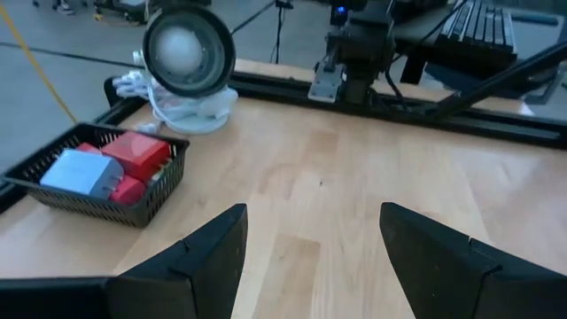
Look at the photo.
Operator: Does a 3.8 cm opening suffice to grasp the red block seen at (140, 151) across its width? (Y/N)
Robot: N
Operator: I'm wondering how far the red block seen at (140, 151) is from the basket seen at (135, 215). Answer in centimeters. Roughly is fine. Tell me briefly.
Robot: That's roughly 7 cm.
